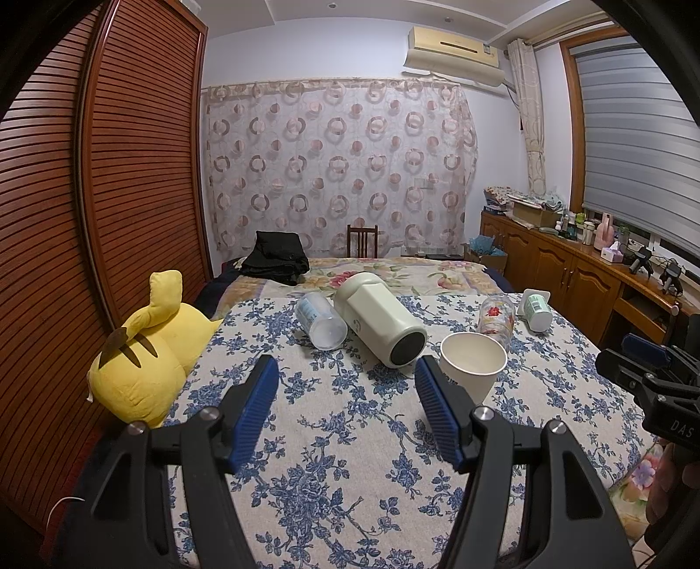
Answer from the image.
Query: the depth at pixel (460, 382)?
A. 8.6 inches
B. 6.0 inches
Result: A
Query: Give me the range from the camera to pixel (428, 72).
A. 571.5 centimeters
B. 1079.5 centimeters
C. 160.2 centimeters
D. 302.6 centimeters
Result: C
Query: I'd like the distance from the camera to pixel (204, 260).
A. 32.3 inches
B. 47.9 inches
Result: B
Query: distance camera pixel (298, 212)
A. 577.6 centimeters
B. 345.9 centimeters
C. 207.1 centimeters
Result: C
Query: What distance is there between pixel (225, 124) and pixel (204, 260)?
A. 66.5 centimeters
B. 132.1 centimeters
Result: B
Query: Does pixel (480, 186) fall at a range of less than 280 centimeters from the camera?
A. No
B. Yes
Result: B
